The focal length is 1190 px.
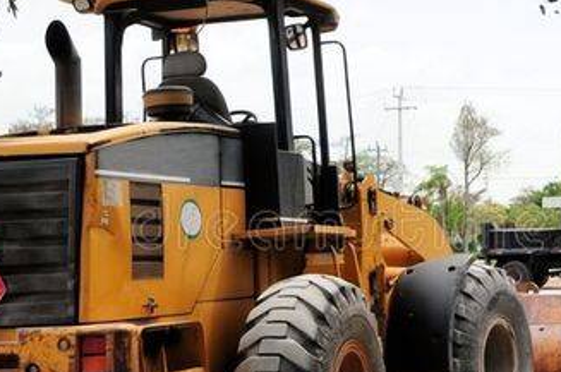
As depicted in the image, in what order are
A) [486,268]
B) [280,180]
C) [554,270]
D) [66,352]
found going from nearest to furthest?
[66,352] → [280,180] → [486,268] → [554,270]

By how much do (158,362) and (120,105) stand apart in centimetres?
217

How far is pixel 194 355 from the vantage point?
21.4ft

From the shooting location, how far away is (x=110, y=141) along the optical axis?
609 centimetres

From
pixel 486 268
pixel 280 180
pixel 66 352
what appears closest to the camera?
pixel 66 352

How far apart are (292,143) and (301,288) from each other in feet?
4.02

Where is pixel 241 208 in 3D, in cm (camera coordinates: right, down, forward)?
(-23, 13, 710)

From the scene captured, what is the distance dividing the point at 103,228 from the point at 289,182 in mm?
1539

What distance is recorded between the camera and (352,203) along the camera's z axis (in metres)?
7.97

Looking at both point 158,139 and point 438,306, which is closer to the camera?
point 158,139

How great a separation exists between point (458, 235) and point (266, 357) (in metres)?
61.8

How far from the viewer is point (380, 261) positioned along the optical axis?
8.24 meters

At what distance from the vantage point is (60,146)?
6025mm

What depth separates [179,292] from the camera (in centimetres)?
650

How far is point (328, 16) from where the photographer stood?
7.98m

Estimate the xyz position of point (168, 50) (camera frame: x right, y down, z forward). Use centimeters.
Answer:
(-74, -91, 805)

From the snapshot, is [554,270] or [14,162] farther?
[554,270]

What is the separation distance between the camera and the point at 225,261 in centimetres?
694

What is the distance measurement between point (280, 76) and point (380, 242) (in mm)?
1525

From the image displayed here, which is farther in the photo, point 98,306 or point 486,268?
point 486,268

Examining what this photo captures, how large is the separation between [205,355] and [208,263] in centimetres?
54

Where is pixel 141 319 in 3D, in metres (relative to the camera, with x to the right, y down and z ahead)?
(-0.72, 0.69, 6.20)

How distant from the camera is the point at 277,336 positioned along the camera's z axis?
6149mm
